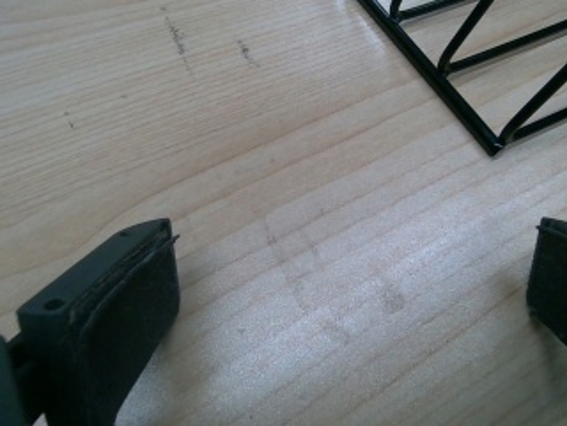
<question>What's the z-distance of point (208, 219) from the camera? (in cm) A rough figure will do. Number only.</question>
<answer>11</answer>
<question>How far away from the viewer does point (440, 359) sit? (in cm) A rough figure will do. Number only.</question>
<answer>9</answer>
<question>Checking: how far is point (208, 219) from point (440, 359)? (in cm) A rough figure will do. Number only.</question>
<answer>7</answer>
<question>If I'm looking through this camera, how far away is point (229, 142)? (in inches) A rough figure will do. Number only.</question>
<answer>5</answer>
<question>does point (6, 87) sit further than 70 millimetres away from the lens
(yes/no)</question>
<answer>yes</answer>
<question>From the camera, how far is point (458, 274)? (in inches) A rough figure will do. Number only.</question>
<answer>4</answer>
